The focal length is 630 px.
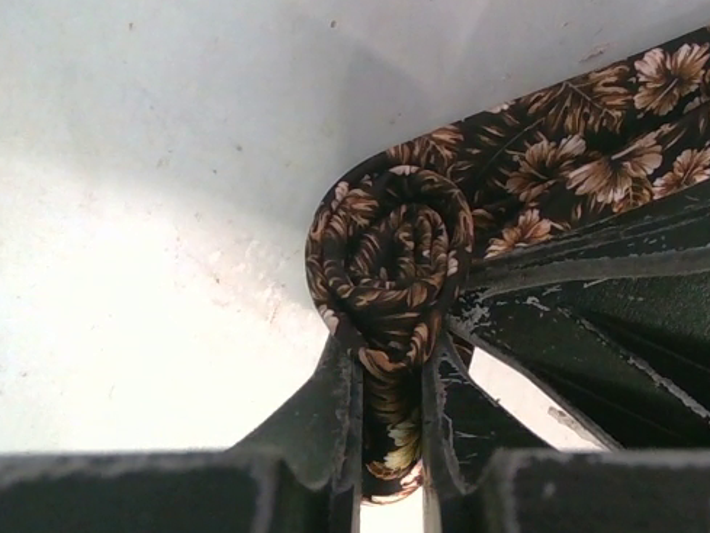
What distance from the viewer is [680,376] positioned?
0.395 ft

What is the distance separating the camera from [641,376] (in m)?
0.125

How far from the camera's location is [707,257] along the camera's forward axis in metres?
0.102

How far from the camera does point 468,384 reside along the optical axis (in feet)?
0.334

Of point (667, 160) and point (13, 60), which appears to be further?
point (667, 160)

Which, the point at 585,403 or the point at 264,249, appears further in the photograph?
the point at 264,249

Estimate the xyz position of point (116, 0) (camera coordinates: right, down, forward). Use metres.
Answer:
(-0.049, -0.056, 0.135)

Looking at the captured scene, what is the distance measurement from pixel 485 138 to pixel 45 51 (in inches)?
4.06

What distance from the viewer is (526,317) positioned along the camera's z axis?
0.138 m

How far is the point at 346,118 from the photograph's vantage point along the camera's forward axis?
0.158 m

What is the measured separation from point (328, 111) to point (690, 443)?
11.2cm

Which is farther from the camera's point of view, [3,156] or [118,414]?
[118,414]

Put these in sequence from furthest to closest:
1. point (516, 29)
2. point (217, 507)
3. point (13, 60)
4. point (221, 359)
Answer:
point (221, 359)
point (516, 29)
point (13, 60)
point (217, 507)

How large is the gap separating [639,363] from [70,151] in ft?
0.436

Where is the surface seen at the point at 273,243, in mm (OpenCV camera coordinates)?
(-21, -6, 169)

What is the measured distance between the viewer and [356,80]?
154 mm

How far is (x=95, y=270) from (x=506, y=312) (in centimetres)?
10.1

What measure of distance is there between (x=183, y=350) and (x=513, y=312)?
92mm

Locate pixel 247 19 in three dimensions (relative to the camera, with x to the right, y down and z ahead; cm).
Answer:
(-2.4, -5.5, 14.2)

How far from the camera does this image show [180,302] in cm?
17.0

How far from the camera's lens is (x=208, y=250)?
0.165 metres

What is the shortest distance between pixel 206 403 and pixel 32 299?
55 millimetres

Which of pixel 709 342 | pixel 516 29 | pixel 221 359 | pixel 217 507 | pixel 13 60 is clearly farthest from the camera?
pixel 221 359
